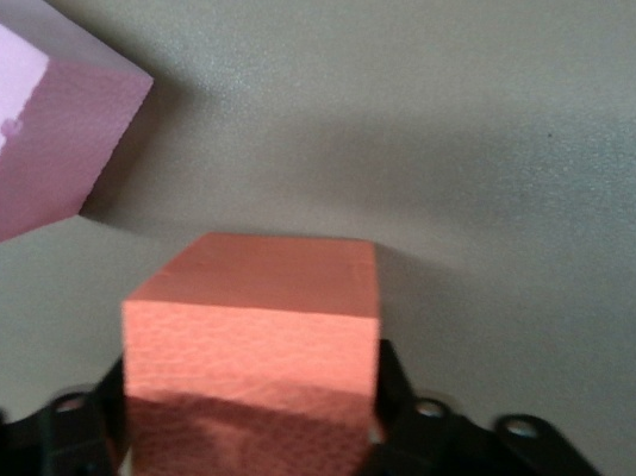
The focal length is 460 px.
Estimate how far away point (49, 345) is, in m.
0.18
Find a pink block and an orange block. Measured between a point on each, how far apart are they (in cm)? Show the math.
Pink block: at (22, 104), depth ≈ 10.4 cm
Orange block: at (253, 332), depth ≈ 10.0 cm
Difference in the image plane ≈ 7.3 cm
Depth difference = 10.4 − 10.0 = 0.4 cm
Distance = √(difference in the image plane² + depth difference²) = √(7.3² + 0.4²) = 7.3 cm
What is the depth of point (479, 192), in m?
0.15
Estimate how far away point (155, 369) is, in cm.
10.4
